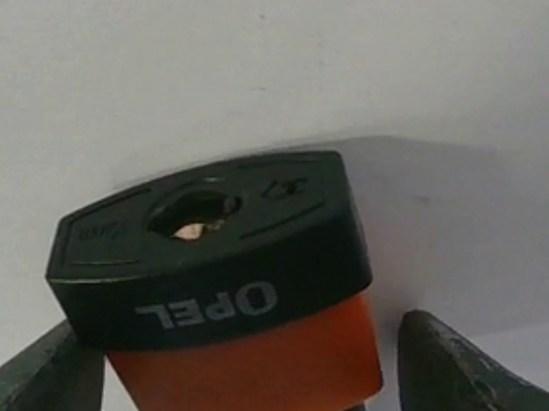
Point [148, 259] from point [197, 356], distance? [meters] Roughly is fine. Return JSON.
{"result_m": 0.02}

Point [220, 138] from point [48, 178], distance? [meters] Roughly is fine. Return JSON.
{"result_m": 0.03}

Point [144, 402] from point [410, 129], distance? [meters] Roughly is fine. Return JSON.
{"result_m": 0.06}

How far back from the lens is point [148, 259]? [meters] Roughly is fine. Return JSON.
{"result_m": 0.12}

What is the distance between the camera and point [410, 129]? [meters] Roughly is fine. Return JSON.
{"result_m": 0.13}

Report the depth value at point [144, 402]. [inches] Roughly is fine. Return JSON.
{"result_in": 5}

